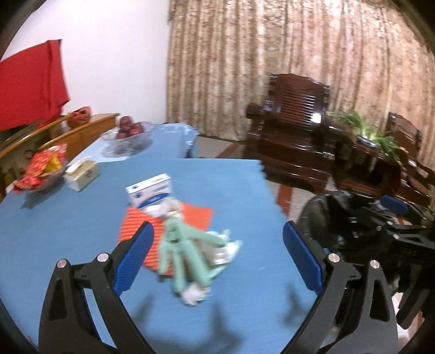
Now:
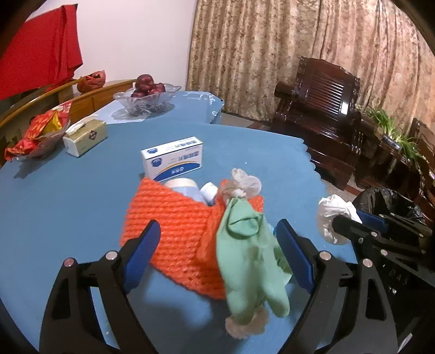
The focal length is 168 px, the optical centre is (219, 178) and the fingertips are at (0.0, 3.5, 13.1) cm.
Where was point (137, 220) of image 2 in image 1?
[127, 232]
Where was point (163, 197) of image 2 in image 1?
[142, 218]
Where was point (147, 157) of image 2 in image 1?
[131, 192]
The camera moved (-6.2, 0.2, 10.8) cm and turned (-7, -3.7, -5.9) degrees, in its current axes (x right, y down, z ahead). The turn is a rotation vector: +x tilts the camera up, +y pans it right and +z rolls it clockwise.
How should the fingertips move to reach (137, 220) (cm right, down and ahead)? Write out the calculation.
Match in image 1: (127, 232)
Lens distortion: too large to triangulate
Estimated depth ≈ 16.8 cm
Right of the camera ≈ -9.2 cm
Down from the camera ≈ 4.7 cm
From the fingertips = (right, down, depth) - fingertips = (-9.2, 4.7, 16.8) - (0.0, 3.5, 13.1) = (-9.2, 1.2, 3.7) cm
Would the fingertips close on that exact spot? no
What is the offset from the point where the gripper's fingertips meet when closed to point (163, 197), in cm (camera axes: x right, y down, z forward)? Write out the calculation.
Match in image 1: (142, 218)
Lens distortion: small
Corrected for the turn = (142, 218) rotated by (7, 3.7, 5.9) degrees = (154, 189)
Disparity in x = 154 - 163 = -9 px, too small to triangulate
Estimated depth ≈ 17.7 cm
Right of the camera ≈ -6.2 cm
Down from the camera ≈ 2.1 cm
From the fingertips = (right, down, depth) - fingertips = (-6.2, 2.1, 17.7) - (0.0, 3.5, 13.1) = (-6.2, -1.4, 4.6) cm
Would the fingertips close on that exact spot? no
